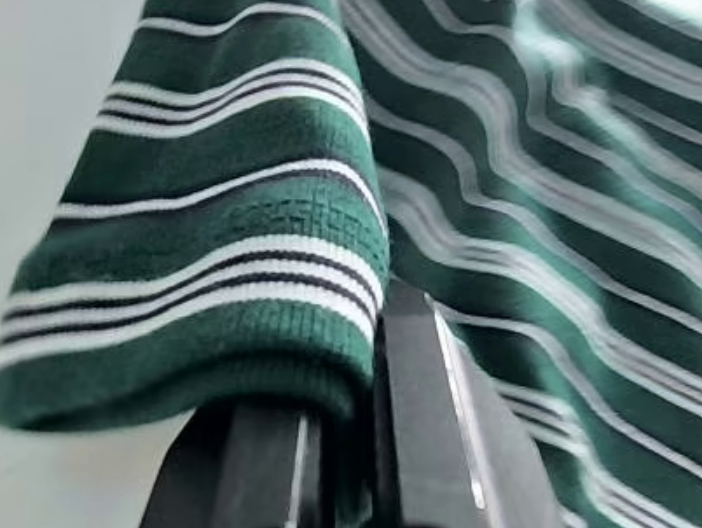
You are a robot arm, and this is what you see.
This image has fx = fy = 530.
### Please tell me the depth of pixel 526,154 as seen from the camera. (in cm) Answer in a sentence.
From where the picture was taken, pixel 526,154 is about 15.2 cm away.

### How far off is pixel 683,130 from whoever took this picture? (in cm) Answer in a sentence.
The estimated depth of pixel 683,130 from the camera is 17.4 cm.

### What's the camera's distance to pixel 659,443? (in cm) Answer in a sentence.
The distance from the camera to pixel 659,443 comes out to 13.3 cm.

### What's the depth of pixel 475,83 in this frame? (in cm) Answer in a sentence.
From the lens, pixel 475,83 is about 15.0 cm away.

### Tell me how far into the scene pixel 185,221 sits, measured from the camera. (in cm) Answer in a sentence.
Along the camera's viewing axis, pixel 185,221 is 7.9 cm out.

